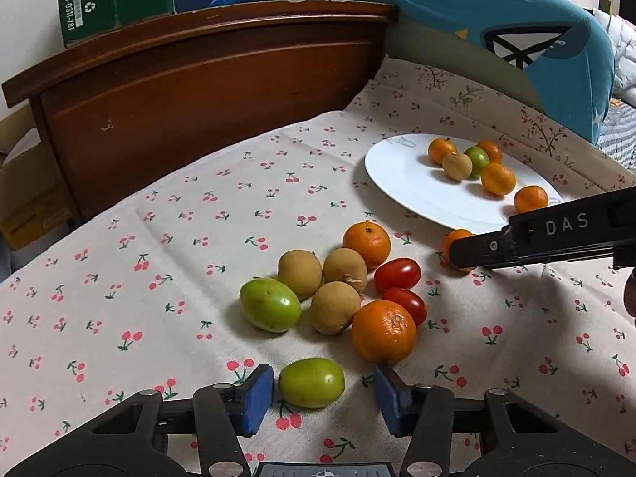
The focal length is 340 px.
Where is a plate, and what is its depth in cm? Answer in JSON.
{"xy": [397, 181], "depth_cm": 28.8}
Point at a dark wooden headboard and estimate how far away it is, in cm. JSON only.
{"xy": [212, 90], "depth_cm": 31.8}
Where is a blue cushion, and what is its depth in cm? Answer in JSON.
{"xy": [530, 45], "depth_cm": 25.1}
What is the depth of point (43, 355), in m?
0.166
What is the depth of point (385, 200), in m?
0.283
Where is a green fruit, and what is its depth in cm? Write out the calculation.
Pixel: (311, 383)
Opposite edges: (311, 357), (311, 409)
Size in pixels = 409 - 357 = 52 px
Actual size: about 2.4 cm
Depth = focal length * actual size / size in pixels = 340 * 2.4 / 52 = 15.7 cm
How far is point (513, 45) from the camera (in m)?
0.267
